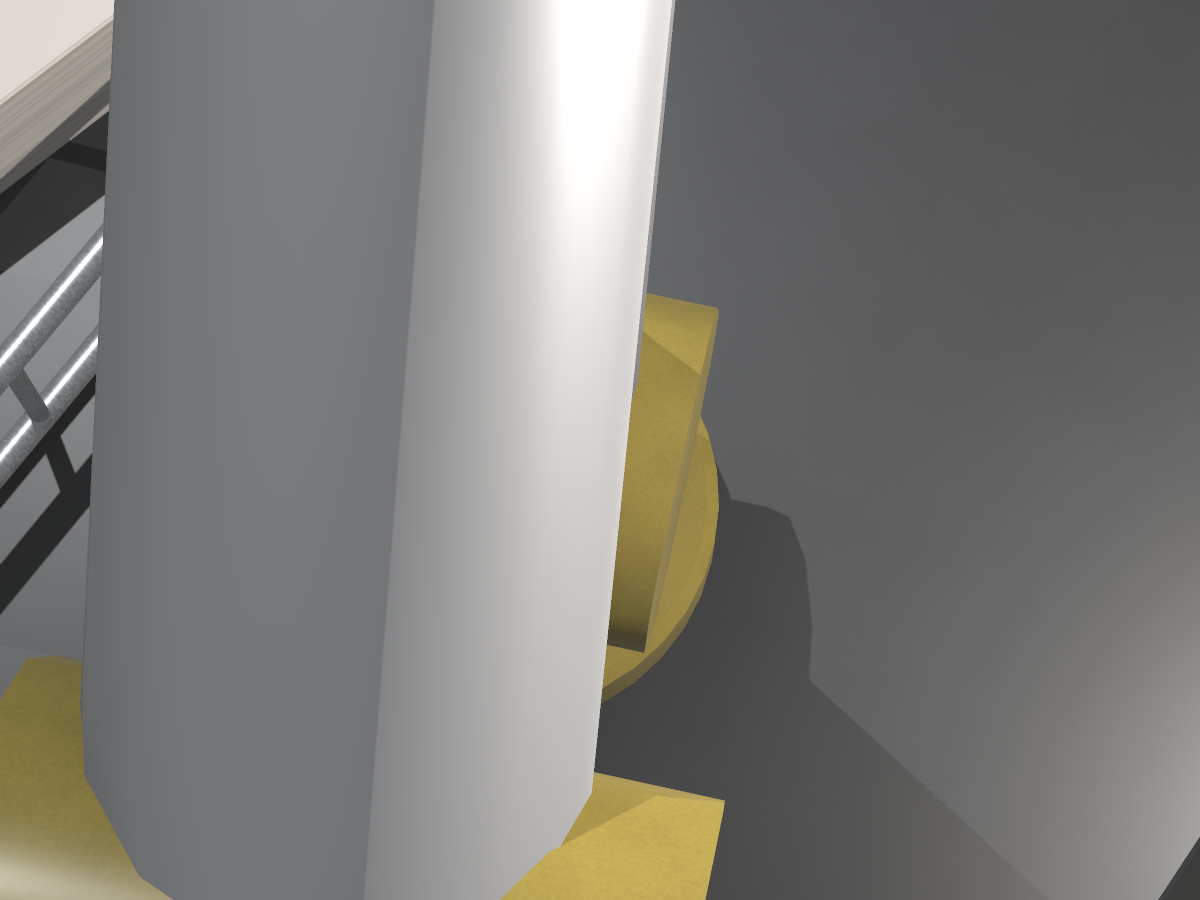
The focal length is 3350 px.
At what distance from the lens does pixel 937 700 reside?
3.552 feet

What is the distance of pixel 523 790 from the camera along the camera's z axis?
0.502 meters

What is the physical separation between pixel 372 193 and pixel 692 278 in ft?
2.170

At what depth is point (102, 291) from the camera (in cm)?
50.1

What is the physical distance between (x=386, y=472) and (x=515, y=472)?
0.020 meters

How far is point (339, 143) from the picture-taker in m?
0.458

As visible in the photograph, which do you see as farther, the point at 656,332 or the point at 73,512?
the point at 73,512

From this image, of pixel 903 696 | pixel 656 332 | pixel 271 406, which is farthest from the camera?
pixel 903 696

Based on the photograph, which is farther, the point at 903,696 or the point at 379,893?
the point at 903,696

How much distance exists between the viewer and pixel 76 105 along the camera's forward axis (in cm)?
110.8

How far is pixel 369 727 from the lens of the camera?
0.484 meters

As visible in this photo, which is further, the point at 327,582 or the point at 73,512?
the point at 73,512

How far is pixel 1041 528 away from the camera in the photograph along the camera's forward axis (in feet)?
3.598

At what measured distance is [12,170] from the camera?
1115mm

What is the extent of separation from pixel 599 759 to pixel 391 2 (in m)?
0.647

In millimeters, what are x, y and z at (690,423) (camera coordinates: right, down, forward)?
(26, -8, 955)

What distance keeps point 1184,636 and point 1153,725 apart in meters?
0.031

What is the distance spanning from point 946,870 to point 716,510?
5.38 inches

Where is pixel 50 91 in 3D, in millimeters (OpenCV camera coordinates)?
(-178, -116, 1084)

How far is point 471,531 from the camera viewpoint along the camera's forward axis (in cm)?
48.0

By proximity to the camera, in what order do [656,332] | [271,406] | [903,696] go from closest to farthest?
[271,406]
[656,332]
[903,696]

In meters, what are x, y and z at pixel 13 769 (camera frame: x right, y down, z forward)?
(-0.090, 0.049, 0.512)

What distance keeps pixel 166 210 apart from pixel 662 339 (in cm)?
49.5
